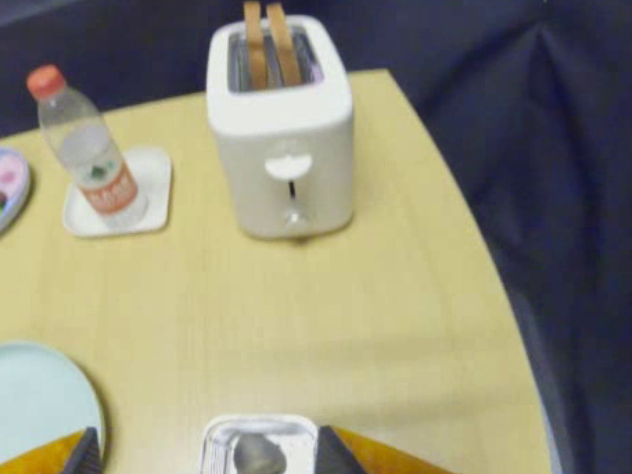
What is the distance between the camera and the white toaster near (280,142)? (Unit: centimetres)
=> About 34.6cm.
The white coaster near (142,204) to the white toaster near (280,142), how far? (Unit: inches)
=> About 8.7in.
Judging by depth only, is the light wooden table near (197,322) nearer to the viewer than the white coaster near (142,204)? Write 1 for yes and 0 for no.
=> 1
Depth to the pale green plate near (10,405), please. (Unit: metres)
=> About 0.331m.
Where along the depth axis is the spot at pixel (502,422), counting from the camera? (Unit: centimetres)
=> About 33.5cm.
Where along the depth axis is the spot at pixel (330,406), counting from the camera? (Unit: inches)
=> About 13.9in.
